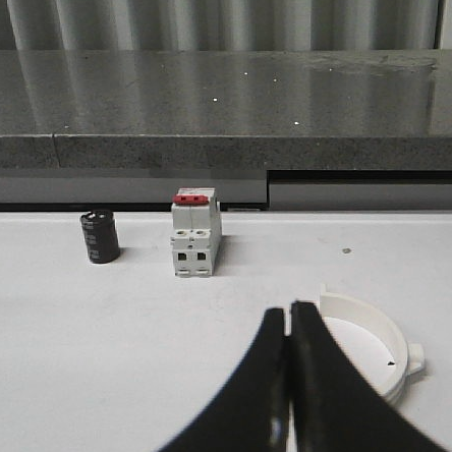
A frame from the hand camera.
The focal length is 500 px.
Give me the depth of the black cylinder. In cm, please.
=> 47.5
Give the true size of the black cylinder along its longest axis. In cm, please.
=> 5.1
